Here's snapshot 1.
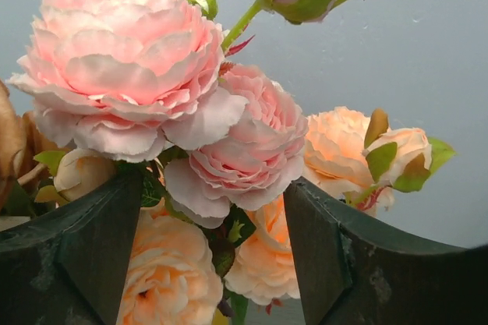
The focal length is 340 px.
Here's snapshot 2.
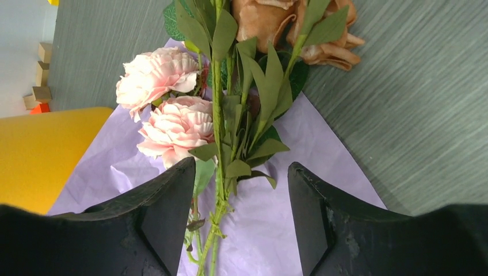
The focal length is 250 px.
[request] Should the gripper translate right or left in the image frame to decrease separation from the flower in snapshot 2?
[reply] Left
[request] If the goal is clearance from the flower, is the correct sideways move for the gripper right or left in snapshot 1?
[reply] Right
